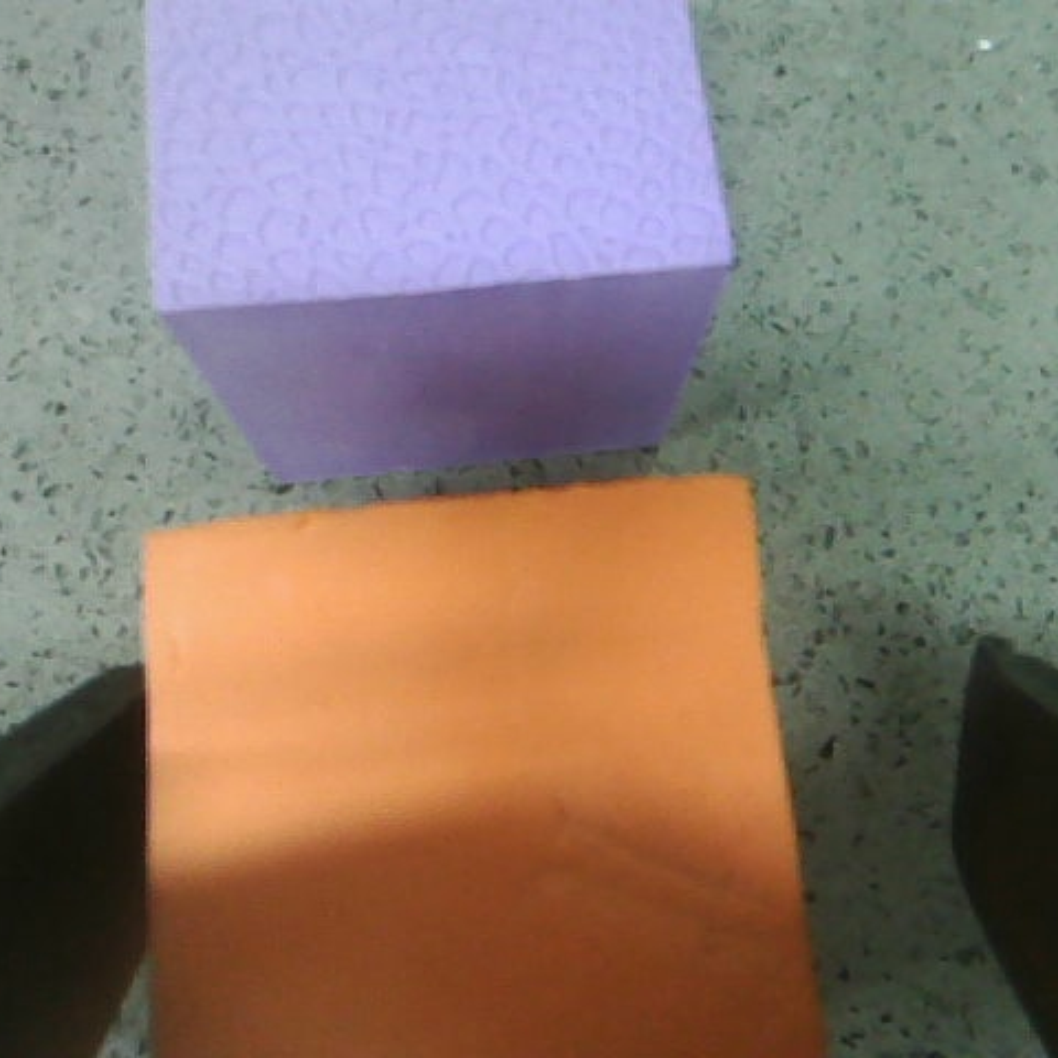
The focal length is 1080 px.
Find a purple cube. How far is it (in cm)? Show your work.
Position in the image: (444, 236)
Edge pixels: (153, 240), (728, 240)
Apparent size = 728 - 153 = 575 px
Physical size ≈ 6.0 cm
Depth = focal length * physical size / apparent size = 1080 * 6.0 / 575 = 11.3 cm
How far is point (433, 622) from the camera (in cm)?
10.2
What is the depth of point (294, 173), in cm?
11.4
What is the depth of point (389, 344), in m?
0.12
